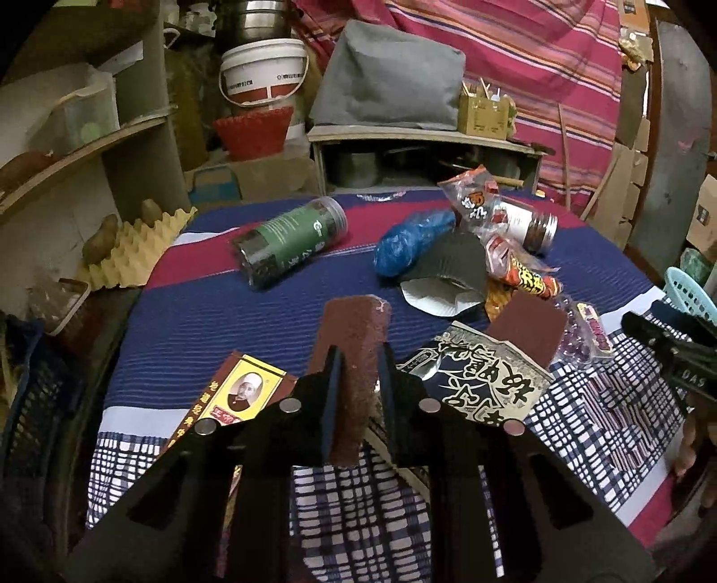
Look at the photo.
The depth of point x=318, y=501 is 5 inches.
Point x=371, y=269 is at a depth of 12 inches.
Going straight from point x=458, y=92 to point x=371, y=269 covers 30 inches.
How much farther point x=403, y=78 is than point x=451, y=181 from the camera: 14 inches.
